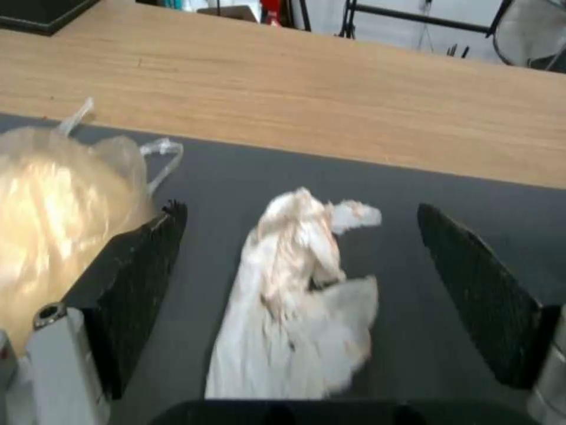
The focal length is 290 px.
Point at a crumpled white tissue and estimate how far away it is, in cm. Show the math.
Location: (300, 301)
Edges: (232, 288), (375, 317)
Size in the image = √((375 − 232)² + (317 − 288)²) = 146 px
True size ≈ 7.4 cm
Distance = focal length × true size ÷ size in the image = 290 × 7.4 ÷ 146 = 14.7 cm
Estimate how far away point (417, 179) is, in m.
0.235
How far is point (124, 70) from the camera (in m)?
0.283
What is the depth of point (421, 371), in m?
0.143
